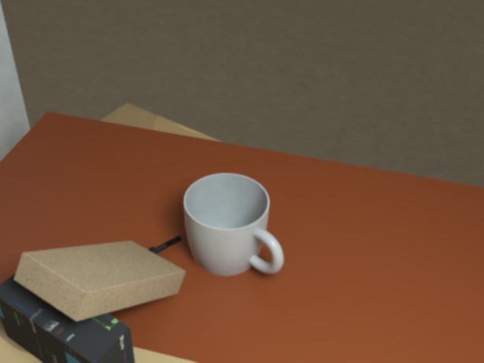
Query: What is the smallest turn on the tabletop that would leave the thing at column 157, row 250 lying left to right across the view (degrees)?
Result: 39
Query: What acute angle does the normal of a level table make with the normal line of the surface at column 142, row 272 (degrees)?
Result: 35
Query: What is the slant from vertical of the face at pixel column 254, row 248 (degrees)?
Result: 6
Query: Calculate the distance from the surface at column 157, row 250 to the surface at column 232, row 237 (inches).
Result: 3.6
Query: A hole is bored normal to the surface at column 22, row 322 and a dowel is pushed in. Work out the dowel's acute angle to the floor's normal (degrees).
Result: 90
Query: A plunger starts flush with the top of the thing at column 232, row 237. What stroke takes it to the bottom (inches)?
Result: 2.5
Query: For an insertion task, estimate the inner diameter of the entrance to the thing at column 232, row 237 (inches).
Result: 2.9
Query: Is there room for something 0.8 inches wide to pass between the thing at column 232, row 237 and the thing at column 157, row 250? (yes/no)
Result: no
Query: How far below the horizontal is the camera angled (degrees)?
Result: 40
